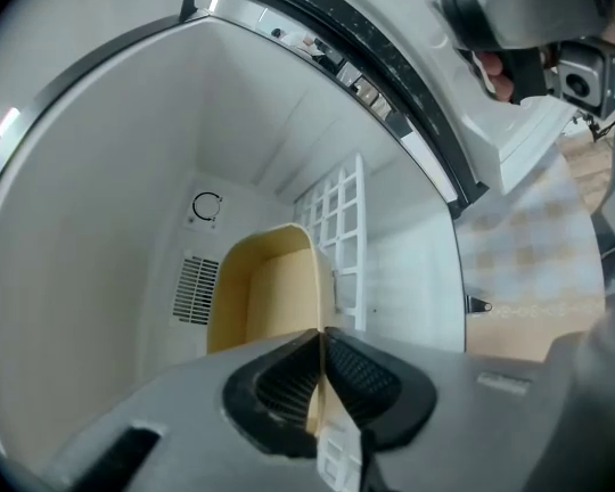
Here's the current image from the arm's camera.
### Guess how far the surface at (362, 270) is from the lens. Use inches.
Around 4.9 inches

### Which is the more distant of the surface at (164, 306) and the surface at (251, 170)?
The surface at (251, 170)

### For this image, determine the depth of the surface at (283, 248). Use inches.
Around 5.7 inches

